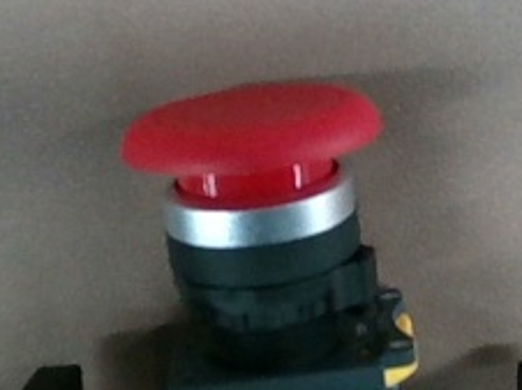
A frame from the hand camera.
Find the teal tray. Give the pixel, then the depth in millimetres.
Teal tray not visible.
